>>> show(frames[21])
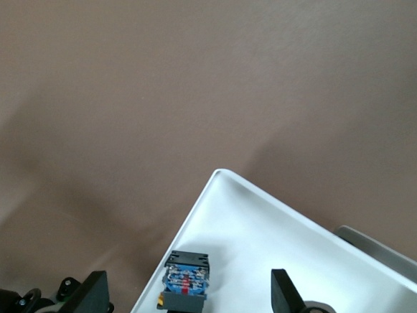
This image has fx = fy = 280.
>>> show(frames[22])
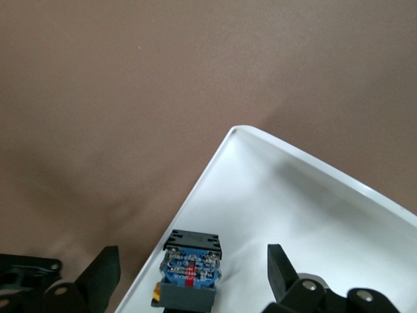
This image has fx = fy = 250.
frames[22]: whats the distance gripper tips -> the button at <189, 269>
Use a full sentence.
From the fingertips, the distance to the button at <189, 269> comes to 23 mm.
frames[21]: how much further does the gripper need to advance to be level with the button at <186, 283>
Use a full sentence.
Projected onto the approach axis, the distance from the fingertips to the button at <186, 283> comes to 70 mm.
